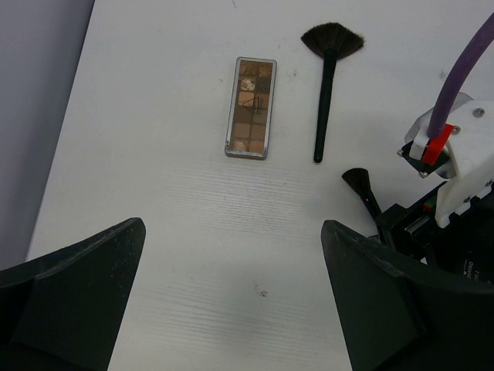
Operator: A hand sweeping in sideways from the right side of the frame would come level with which one first, the brush at (329,40) or the brown-gold palette at (248,135)?
Robot: The brush
Operator: In a frame centered on the brush at (329,40) with image x pointing right, is the x coordinate of the brown-gold palette at (248,135) positive or negative?
Robot: Negative
